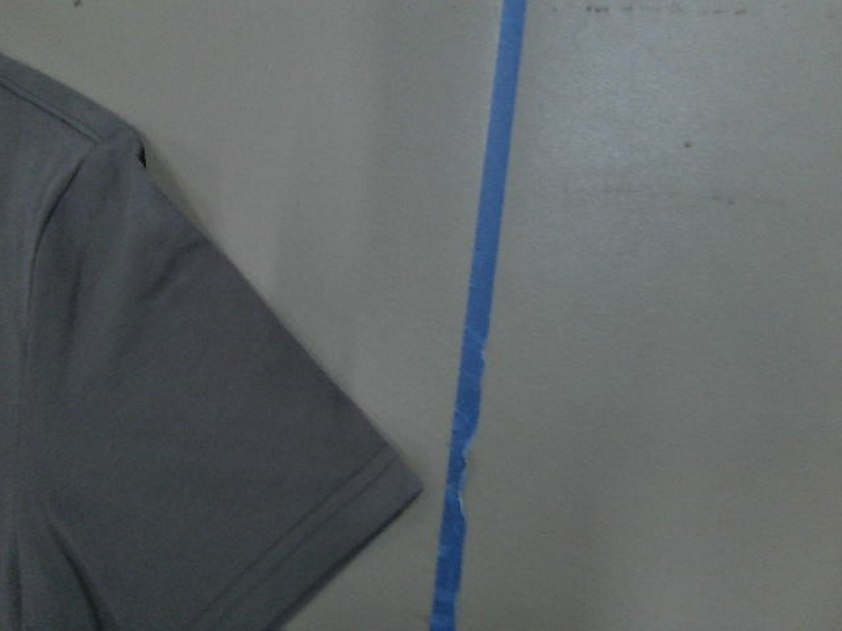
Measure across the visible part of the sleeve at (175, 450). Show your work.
Real span ≈ 19.0 cm
Edge pixels: (33, 277), (299, 601)
Span in the image = √((299 - 33)² + (601 - 277)²) = 419 px
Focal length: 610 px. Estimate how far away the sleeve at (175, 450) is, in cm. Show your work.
Distance = focal length · real span / span in the image = 610 · 19.0 / 419 = 27.7 cm
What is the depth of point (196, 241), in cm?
27.2
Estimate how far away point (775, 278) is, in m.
0.233
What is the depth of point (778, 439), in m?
0.225
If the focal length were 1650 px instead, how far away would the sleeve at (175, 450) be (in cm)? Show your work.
Distance = focal length · real span / span in the image = 1650 · 19.0 / 419 = 74.8 cm
